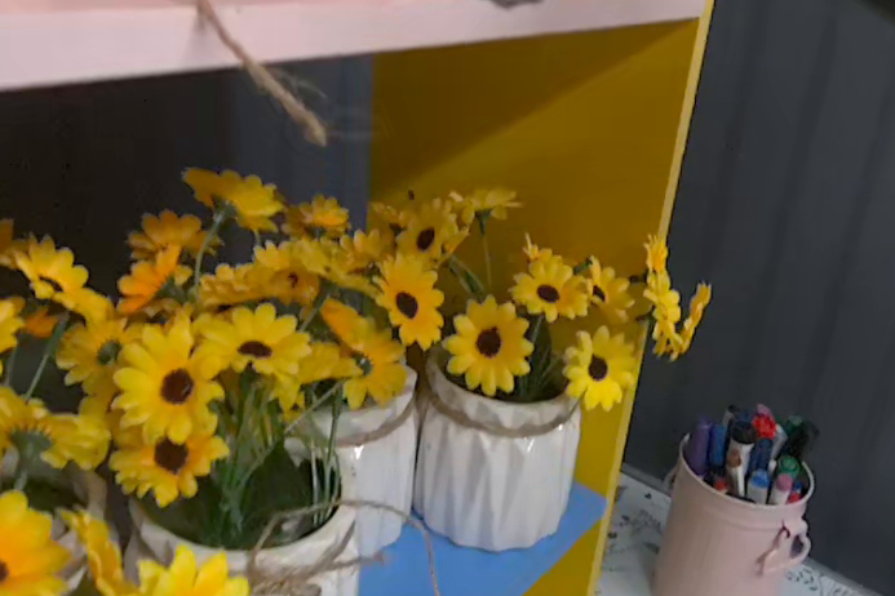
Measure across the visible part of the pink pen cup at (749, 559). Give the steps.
Real span: about 9.6 cm
Opposite edges: (660, 552), (800, 563)
Apparent span = sqrt((800 - 660)^2 + (563 - 552)^2) = 140 px
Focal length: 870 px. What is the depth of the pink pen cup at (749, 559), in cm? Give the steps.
Depth = focal length * real span / apparent span = 870 * 9.6 / 140 = 59.7 cm
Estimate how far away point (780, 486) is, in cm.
56.8
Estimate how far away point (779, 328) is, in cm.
74.7
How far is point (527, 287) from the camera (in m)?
0.419
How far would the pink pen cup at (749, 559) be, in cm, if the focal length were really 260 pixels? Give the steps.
Depth = focal length * real span / apparent span = 260 * 9.6 / 140 = 17.8 cm
